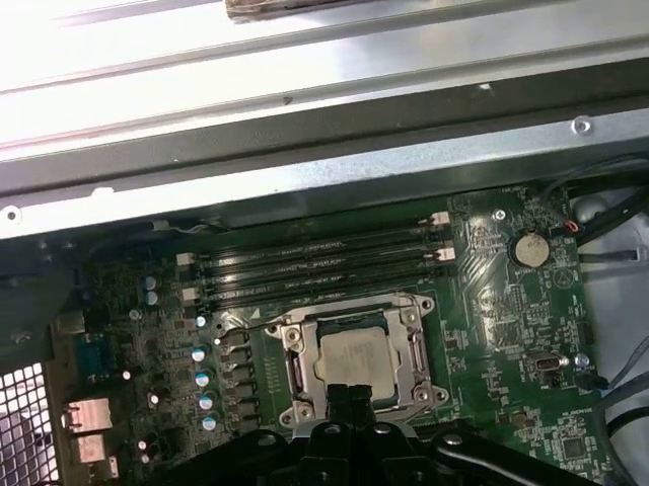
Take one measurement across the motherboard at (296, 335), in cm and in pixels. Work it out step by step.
Physical span: about 30.7 cm
Endpoints: (71, 337), (591, 333)
Span in the image = sqrt((591 - 71)^2 + (337 - 333)^2) = 520 px
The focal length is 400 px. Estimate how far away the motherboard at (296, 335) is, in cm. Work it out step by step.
Depth = focal length * physical span / span in the image = 400 * 30.7 / 520 = 23.6 cm
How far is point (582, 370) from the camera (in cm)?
24.1
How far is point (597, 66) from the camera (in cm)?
9.3
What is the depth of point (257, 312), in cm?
24.4
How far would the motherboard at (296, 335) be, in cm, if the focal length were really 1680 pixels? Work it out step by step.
Depth = focal length * physical span / span in the image = 1680 * 30.7 / 520 = 99.2 cm
